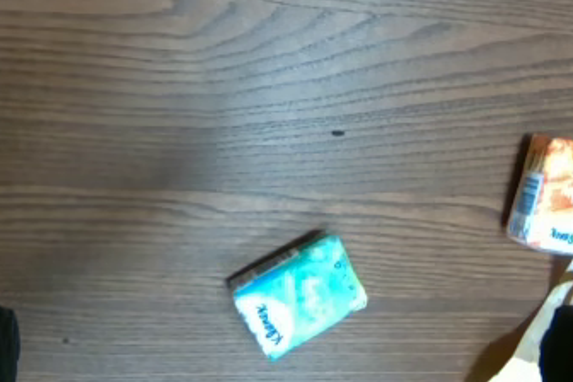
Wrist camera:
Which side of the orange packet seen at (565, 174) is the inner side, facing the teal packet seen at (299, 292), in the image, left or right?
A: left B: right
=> A: left
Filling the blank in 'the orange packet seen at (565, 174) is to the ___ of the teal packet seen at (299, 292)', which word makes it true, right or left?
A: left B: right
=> B: right
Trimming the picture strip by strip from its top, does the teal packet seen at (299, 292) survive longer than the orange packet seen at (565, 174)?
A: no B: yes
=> B: yes
